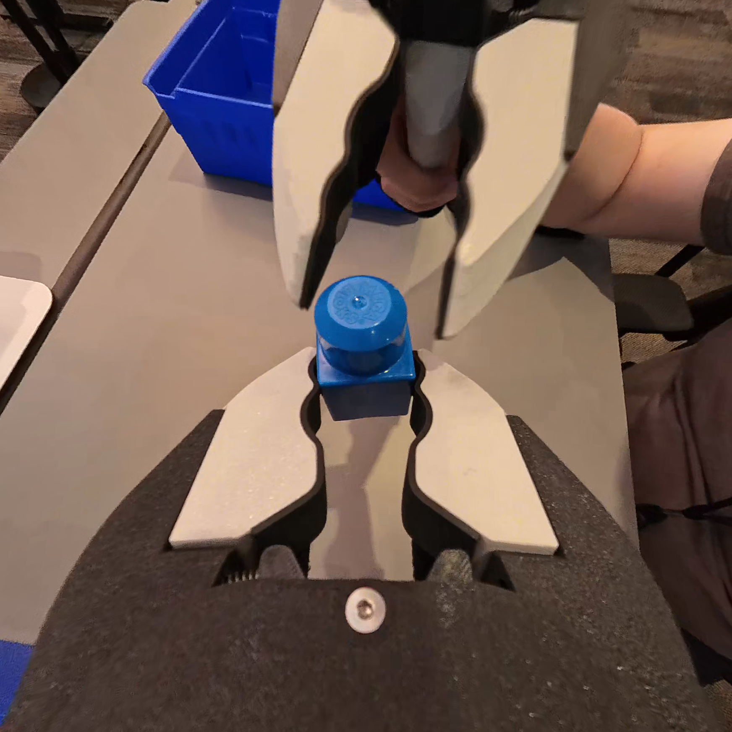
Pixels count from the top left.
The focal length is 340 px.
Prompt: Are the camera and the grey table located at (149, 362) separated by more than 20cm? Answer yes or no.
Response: Yes.

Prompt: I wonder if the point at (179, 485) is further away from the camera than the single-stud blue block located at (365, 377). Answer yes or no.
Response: No.

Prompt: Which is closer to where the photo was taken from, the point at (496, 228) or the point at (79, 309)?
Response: The closer one is the point at (496, 228).

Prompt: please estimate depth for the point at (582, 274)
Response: Estimated at 38.4cm.

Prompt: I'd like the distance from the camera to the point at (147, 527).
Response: The point at (147, 527) sits about 6.3cm away.

